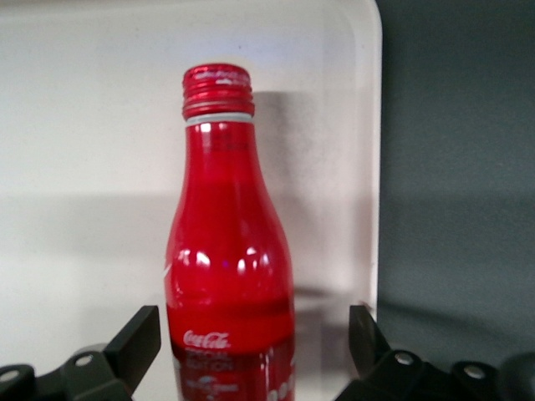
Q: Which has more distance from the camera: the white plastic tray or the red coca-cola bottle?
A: white plastic tray
